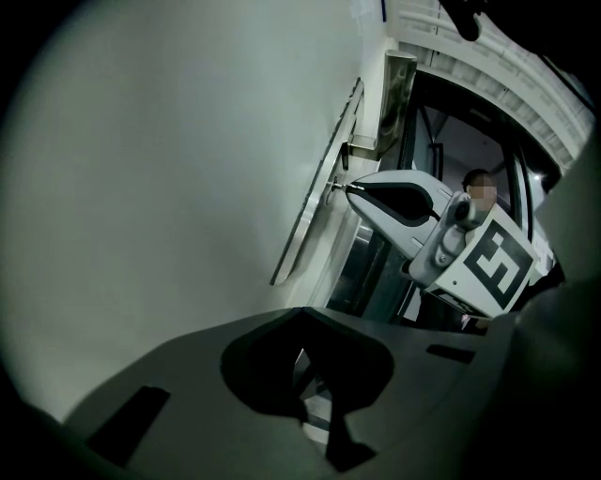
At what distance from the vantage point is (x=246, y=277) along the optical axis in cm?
9.9

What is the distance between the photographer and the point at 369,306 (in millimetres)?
543

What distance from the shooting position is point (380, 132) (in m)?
0.120

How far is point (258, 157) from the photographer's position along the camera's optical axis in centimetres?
6.8

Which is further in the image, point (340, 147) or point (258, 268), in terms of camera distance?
point (340, 147)

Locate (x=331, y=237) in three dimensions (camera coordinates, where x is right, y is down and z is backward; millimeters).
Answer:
(47, -3, -214)

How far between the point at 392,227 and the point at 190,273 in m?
0.170

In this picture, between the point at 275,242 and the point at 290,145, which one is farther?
the point at 275,242

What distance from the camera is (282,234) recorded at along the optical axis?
0.413ft

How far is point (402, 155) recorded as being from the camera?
1.786ft

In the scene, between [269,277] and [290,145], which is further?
[269,277]

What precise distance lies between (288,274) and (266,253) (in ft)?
0.146

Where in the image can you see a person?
(477, 177)

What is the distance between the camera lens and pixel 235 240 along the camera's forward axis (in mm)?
77

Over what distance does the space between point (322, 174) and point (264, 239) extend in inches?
3.69

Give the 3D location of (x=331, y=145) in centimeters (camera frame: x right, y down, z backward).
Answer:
(3.5, -10.6, -14.1)

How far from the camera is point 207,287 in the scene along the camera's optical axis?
0.067 m

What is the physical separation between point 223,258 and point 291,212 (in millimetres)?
73
